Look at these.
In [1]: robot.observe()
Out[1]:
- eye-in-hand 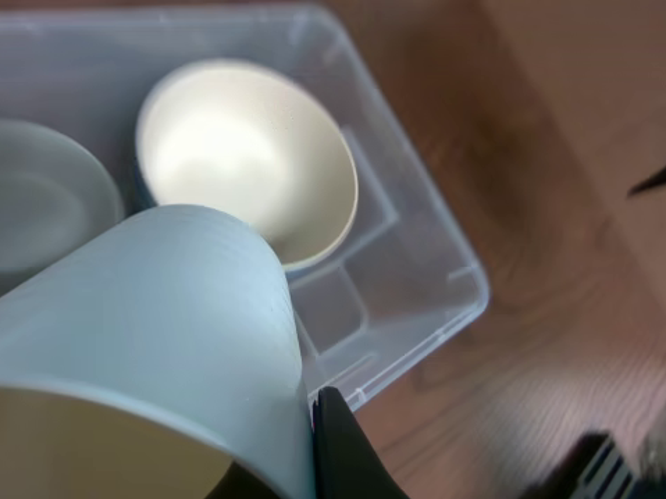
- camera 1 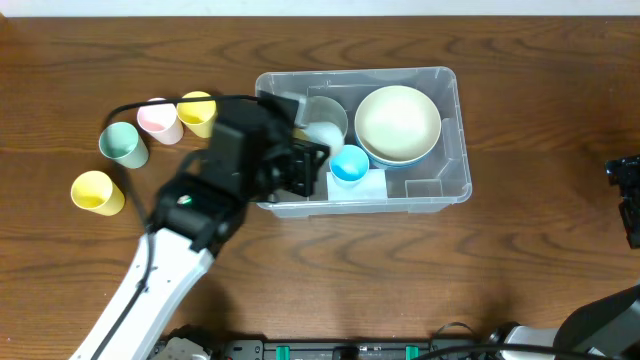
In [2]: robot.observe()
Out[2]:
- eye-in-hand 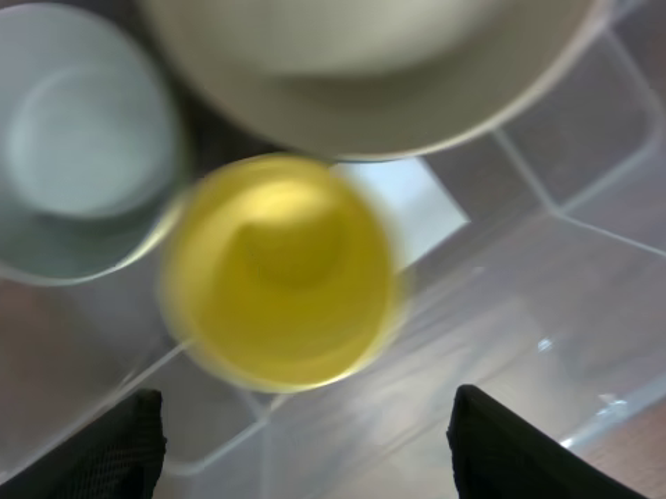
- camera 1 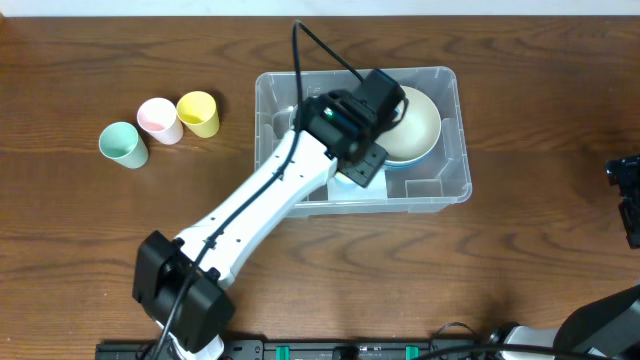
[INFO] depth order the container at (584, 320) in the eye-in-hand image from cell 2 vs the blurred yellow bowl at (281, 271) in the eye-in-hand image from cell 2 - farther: The container.
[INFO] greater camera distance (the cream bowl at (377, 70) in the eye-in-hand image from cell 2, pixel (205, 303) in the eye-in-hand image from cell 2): The cream bowl at (377, 70) in the eye-in-hand image from cell 2.
